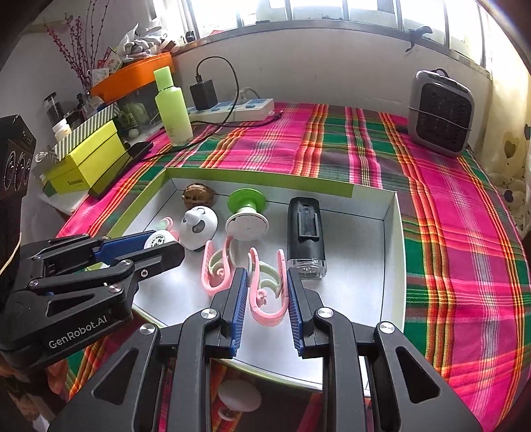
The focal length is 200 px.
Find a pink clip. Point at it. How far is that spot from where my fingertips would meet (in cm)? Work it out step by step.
Where the fingertips would meet: pixel (265, 279), depth ~ 12.9 cm
Pink clip: pixel (216, 278), depth ~ 13.8 cm
Ahead = object depth - fingertip depth = 13.8 - 12.9 = 0.9 cm
Right of the fingertips ~ -3.4 cm
Down from the fingertips ~ 0.2 cm
Distance = sqrt(ahead**2 + right**2 + down**2) = sqrt(0.9**2 + (-3.4)**2 + 0.2**2) = 3.5 cm
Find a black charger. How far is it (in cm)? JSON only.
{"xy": [203, 92], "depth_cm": 35.9}
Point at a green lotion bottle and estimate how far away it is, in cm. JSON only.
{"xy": [170, 101], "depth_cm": 27.4}
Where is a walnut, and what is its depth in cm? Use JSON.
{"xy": [198, 194], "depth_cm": 18.8}
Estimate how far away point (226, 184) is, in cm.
20.1
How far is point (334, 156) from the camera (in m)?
0.237
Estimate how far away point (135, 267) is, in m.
0.101
